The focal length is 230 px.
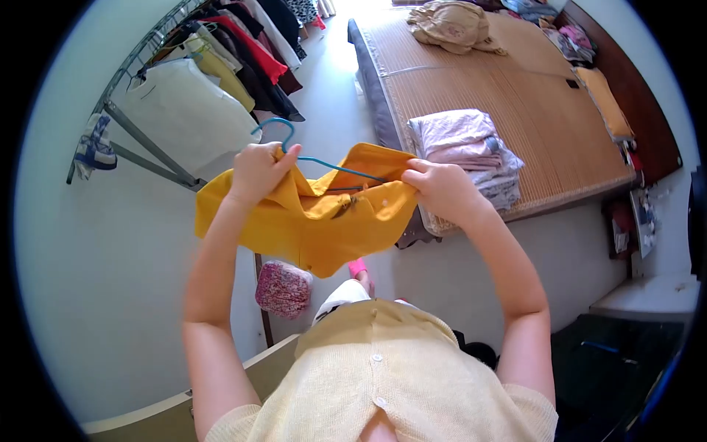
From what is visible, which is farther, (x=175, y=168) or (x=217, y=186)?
(x=175, y=168)

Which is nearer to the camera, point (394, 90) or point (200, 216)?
point (200, 216)

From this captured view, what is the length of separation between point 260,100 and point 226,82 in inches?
8.52

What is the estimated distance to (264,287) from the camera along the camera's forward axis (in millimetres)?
1155

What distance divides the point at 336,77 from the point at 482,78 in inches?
59.57

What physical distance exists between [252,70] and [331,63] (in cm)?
166.2

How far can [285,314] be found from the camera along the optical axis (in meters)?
1.119

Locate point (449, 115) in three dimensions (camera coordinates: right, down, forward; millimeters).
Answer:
(362, -433, 789)

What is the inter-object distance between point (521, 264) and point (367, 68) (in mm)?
1280

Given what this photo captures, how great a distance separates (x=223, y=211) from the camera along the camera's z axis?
0.285 m

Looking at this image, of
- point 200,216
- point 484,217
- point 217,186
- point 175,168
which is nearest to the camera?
point 484,217

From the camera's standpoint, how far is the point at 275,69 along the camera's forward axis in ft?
2.718

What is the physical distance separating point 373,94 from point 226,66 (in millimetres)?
743

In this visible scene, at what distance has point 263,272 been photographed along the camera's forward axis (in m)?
1.191

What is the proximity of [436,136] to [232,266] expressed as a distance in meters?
0.767

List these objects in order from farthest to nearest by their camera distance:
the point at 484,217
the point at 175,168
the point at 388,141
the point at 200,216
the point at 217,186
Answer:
the point at 388,141, the point at 175,168, the point at 200,216, the point at 217,186, the point at 484,217

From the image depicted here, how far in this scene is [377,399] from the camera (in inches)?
7.15

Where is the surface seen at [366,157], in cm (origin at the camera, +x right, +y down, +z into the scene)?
(1.3, -12.9, 43.2)

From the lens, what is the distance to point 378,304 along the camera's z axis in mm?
440

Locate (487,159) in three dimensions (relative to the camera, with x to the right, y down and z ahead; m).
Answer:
(0.460, -0.231, 0.703)

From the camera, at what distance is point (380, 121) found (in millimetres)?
1013

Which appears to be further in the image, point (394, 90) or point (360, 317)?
point (394, 90)

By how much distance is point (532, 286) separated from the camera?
25.4 cm
